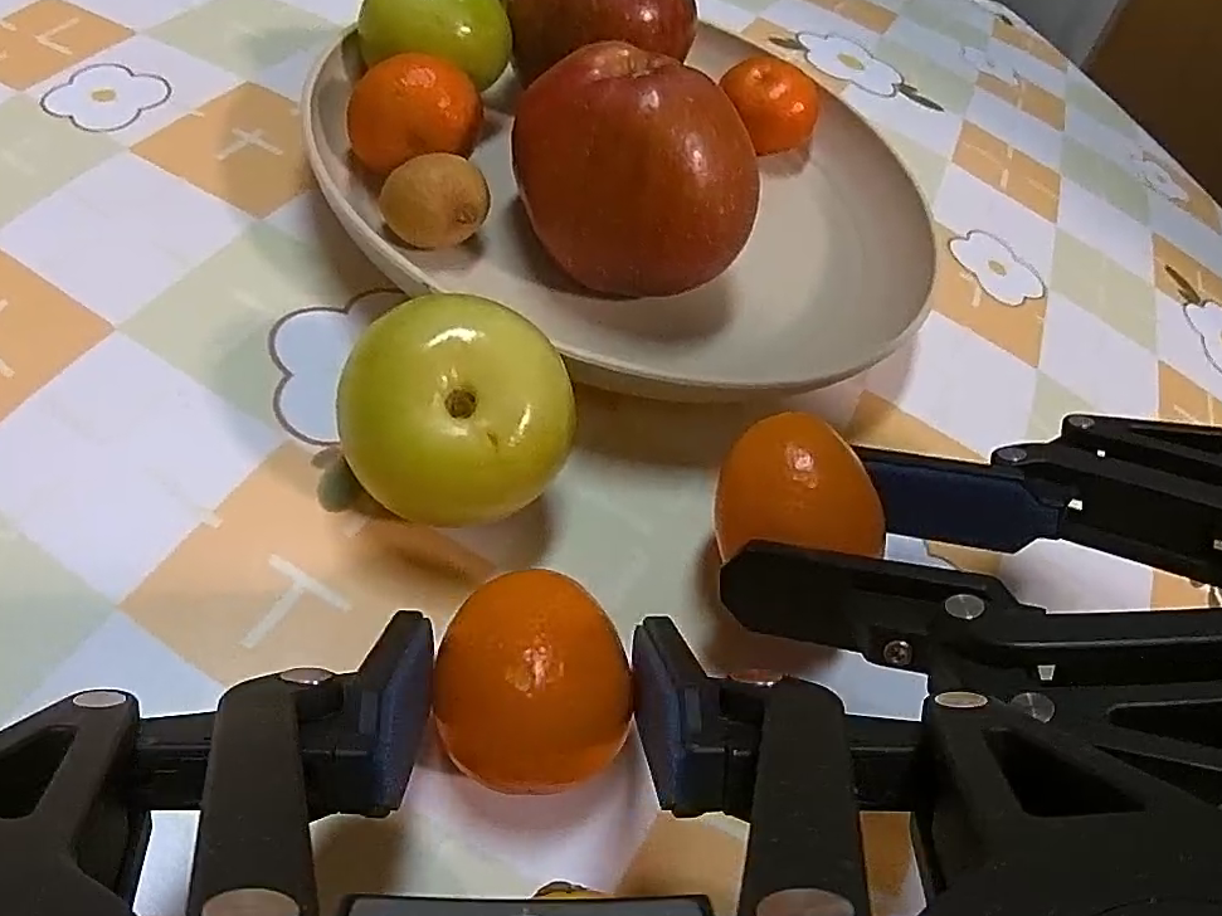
With respect to the beige plate @ (836, 269), is the tangerine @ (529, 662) on the right or the left as seen in the photo?
Options: right | left

left

Horizontal direction for moving the beige plate @ (836, 269) to the green apple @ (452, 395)? (left/right)
Options: left | right

left

With respect to the beige plate @ (836, 269), where is the tangerine in depth from the camera: farther or closer?
Options: farther | closer

closer

To get to the beige plate @ (836, 269), which way along the depth axis does the green apple move, closer to the camera or farther from it?
Options: closer | farther

farther

Based on the image, is the green apple less than 0.78 inches across?
Options: Yes | No

No

